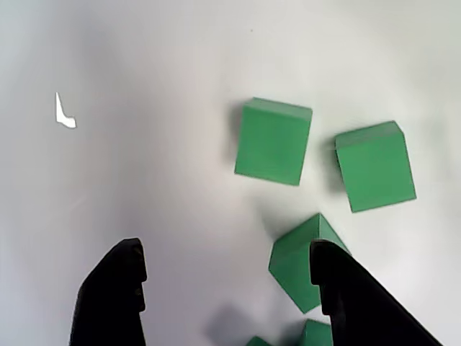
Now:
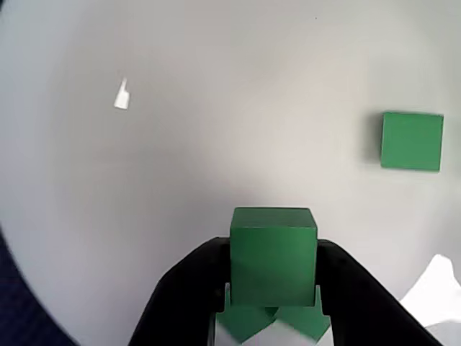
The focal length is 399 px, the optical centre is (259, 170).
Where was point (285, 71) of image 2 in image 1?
[221, 109]
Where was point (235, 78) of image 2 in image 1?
[167, 132]
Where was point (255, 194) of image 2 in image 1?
[229, 249]
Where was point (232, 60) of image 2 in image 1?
[157, 112]
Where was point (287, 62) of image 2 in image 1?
[221, 98]
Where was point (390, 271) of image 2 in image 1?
[396, 288]
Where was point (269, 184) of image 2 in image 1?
[241, 236]
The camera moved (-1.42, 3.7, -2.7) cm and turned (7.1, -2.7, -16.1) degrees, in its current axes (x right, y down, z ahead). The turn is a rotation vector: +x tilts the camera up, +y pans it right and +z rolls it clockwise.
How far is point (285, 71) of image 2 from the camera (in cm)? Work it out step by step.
Same point in image 1: (221, 109)
Lens distortion: small
Corrected for the turn = (221, 109) rotated by (-7.1, 2.7, 16.1) degrees = (251, 153)
Shift in y = 153 − 71 = 82 px
Pixels from centre = 153 − 170 = -17 px
Depth = (focal length × move down − pixels from centre × move ahead) ÷ shift = (399 × 3.7 − (-17) × (-2.7)) ÷ 82 = (1476.3 − 45.9) ÷ 82 = 1430.4 ÷ 82 = 17.4 cm
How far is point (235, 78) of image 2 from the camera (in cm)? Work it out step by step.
Same point in image 1: (167, 132)
Lens distortion: small
Corrected for the turn = (167, 132) rotated by (-7.1, 2.7, 16.1) degrees = (194, 160)
Shift in y = 160 − 78 = 82 px
Pixels from centre = 160 − 170 = -10 px
Depth = (focal length × move down − pixels from centre × move ahead) ÷ shift = (399 × 3.7 − (-10) × (-2.7)) ÷ 82 = (1476.3 − 27) ÷ 82 = 1449.3 ÷ 82 = 17.7 cm
